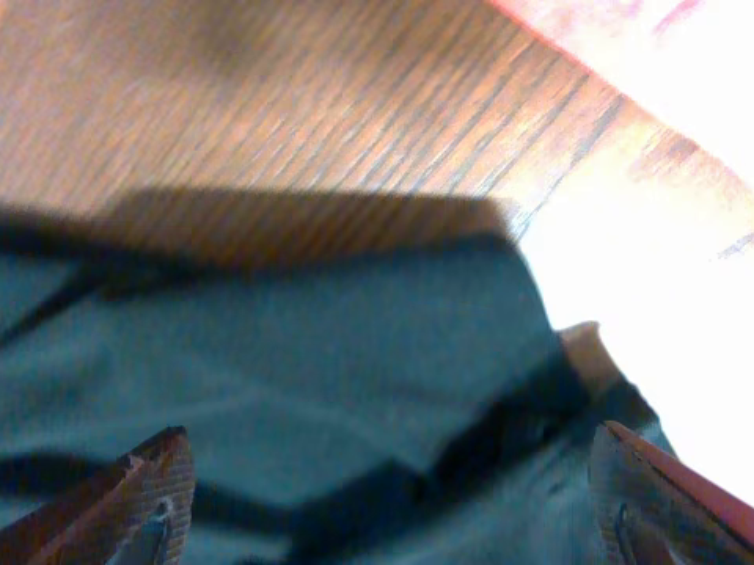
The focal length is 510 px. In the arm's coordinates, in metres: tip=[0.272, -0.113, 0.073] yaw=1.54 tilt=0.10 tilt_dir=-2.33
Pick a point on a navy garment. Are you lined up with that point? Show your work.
Navy garment: pixel (363, 377)
Spot straight below the gripper: (406, 312)
Offset right in the picture: about -0.013 m
Offset up in the picture: about -0.024 m
Picture right, in the arm's axes = (cos(yaw), sin(yaw)) = (cos(1.54), sin(1.54)) = (0.031, 1.000)
Picture up, in the arm's axes = (-sin(yaw), cos(yaw)) = (-1.000, 0.031)
Move = offset right * picture right + offset up * picture up = -0.013 * (0.031, 1.000) + (-0.024) * (-1.000, 0.031) = (0.024, -0.014) m
New position = tip + move = (0.272, -0.113) + (0.024, -0.014) = (0.296, -0.127) m
Length of the move = sqrt(0.024^2 + (-0.014)^2) = 0.028 m
Lined up (within 0.02 m)? 0.028 >= 0.02, so no
